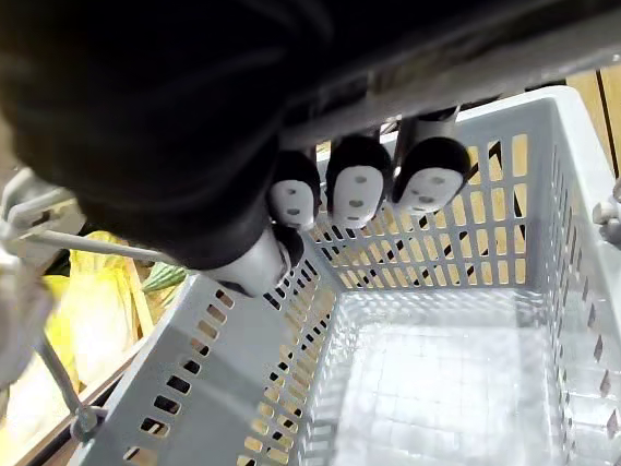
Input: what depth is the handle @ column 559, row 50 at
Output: 48 millimetres
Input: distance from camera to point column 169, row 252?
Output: 76 millimetres
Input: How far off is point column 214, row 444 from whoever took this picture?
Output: 242 millimetres
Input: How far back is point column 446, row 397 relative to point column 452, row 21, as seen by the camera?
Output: 263 millimetres
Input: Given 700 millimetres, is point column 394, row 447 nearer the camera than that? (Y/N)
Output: Y
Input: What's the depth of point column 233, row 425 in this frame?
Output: 258 millimetres
